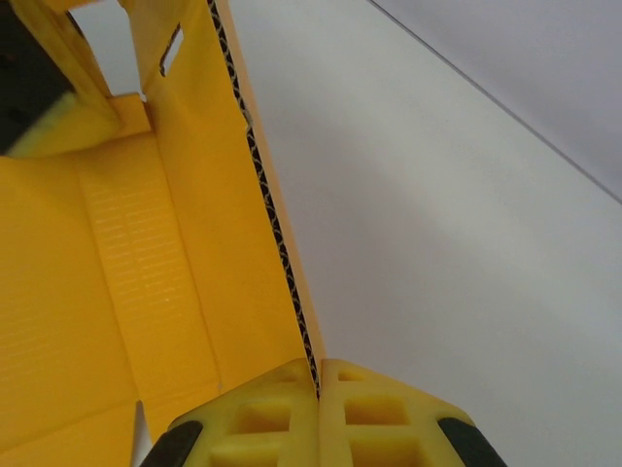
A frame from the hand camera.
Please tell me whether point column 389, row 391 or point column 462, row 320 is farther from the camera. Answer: Point column 462, row 320, I'd say.
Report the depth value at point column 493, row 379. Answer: I'd say 250mm.
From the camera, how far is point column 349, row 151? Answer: It's roughly 319mm from the lens.
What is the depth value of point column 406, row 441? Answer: Maybe 59mm.
